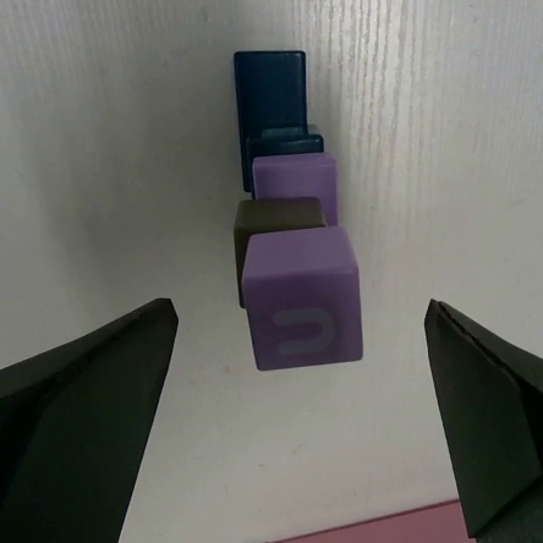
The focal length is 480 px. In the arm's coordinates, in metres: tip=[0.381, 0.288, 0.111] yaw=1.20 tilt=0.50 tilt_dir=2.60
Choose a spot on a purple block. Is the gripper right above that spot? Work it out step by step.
Purple block: at (300, 277)
Spot straight below the gripper: (300, 310)
Offset right in the image ≈ -0.002 m
Offset up in the image ≈ 0.022 m
Image right, in the arm's axes = (cos(yaw), sin(yaw)) = (cos(1.20), sin(1.20)) = (0.362, 0.932)
Image up, in the arm's axes = (-sin(yaw), cos(yaw)) = (-0.932, 0.362)
Move = offset right * image right + offset up * image up = -0.002 * (0.362, 0.932) + 0.022 * (-0.932, 0.362) = (-0.021, 0.006) m
Goal = tip + move = (0.381, 0.288) + (-0.021, 0.006) = (0.360, 0.294) m
Distance to move = sqrt((-0.021)^2 + 0.006^2) = 0.022 m
Lined up (within 0.02 m)? 0.022 >= 0.02, so no
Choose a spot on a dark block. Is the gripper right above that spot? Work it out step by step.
Dark block: at (269, 215)
Spot straight below the gripper: (300, 310)
Offset right in the image ≈ -0.010 m
Offset up in the image ≈ 0.025 m
Image right, in the arm's axes = (cos(yaw), sin(yaw)) = (cos(1.20), sin(1.20)) = (0.362, 0.932)
Image up, in the arm's axes = (-sin(yaw), cos(yaw)) = (-0.932, 0.362)
Move = offset right * image right + offset up * image up = -0.010 * (0.362, 0.932) + 0.025 * (-0.932, 0.362) = (-0.027, 0.000) m
Goal = tip + move = (0.381, 0.288) + (-0.027, 0.000) = (0.354, 0.288) m
Distance to move = sqrt((-0.027)^2 + 0.000^2) = 0.027 m
Lined up (within 0.02 m)? 0.027 >= 0.02, so no
